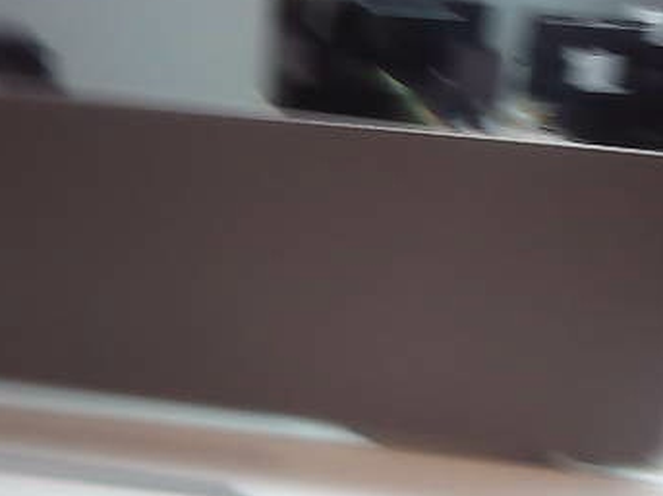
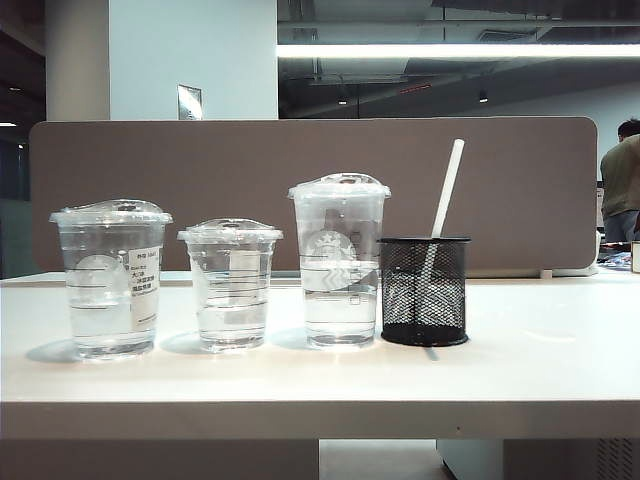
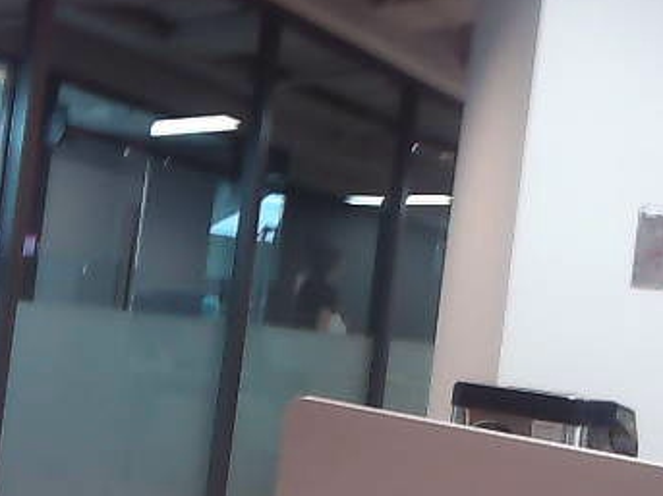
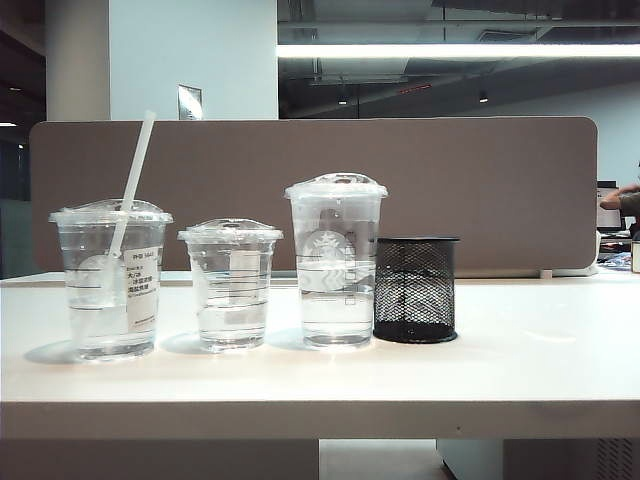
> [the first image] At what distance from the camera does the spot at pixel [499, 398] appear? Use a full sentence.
The distance between the lens and the spot at pixel [499, 398] is 88.7 centimeters.
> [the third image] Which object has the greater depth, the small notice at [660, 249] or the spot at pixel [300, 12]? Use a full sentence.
Given the small notice at [660, 249] and the spot at pixel [300, 12], the farther one from the lens is the spot at pixel [300, 12].
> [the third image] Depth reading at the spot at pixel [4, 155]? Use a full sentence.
In camera coordinates, the spot at pixel [4, 155] has a depth of 319.4 centimeters.
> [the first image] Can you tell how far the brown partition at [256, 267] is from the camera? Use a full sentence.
The brown partition at [256, 267] has a depth from the camera of 88.9 centimeters.
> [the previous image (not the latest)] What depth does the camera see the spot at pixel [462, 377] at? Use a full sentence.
The spot at pixel [462, 377] is at a depth of 255.6 centimeters.
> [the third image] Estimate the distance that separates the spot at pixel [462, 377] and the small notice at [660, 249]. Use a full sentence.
A string stretched from the spot at pixel [462, 377] to the small notice at [660, 249] would measure 66.7 centimeters.
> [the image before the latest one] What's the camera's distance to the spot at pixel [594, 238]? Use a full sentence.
The estimated depth of the spot at pixel [594, 238] from the camera is 236.2 centimeters.
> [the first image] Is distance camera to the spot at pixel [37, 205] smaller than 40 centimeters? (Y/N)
N
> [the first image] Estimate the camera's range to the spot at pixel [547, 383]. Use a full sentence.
The estimated depth of the spot at pixel [547, 383] from the camera is 87.2 centimeters.
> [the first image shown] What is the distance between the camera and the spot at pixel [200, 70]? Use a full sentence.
Relative to the camera, the spot at pixel [200, 70] sits at a depth of 254.2 centimeters.
